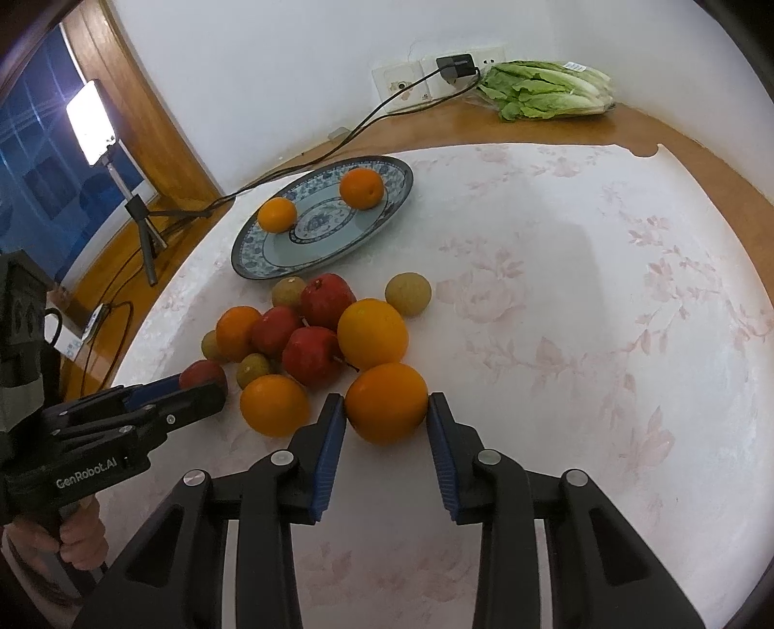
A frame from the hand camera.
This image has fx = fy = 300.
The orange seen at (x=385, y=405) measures 33 millimeters across.
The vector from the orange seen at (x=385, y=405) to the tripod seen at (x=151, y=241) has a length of 527 millimeters.
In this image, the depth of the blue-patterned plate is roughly 235 millimeters.
